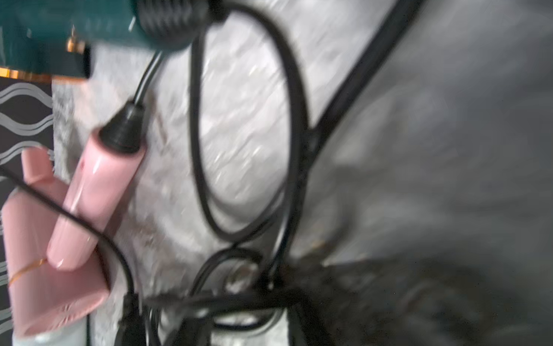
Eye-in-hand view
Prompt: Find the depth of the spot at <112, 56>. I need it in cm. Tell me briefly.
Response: Roughly 16.2 cm from the viewpoint.

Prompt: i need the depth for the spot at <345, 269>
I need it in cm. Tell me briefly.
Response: The spot at <345, 269> sits about 8.1 cm away.

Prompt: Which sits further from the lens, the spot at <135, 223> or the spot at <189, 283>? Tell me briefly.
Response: The spot at <135, 223> is further away.

